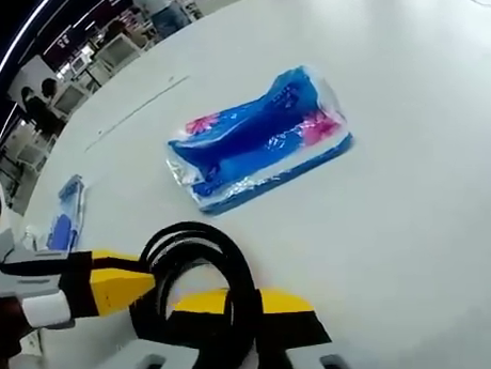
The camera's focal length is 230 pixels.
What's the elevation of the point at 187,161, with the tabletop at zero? 22 millimetres
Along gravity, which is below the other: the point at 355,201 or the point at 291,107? the point at 355,201
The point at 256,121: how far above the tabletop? 24 millimetres
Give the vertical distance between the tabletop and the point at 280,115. 19 millimetres
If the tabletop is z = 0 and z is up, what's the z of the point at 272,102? 31 millimetres
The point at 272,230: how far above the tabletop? 0 millimetres
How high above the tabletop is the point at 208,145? 26 millimetres
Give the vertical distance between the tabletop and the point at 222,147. 20 millimetres
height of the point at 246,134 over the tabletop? 20 millimetres
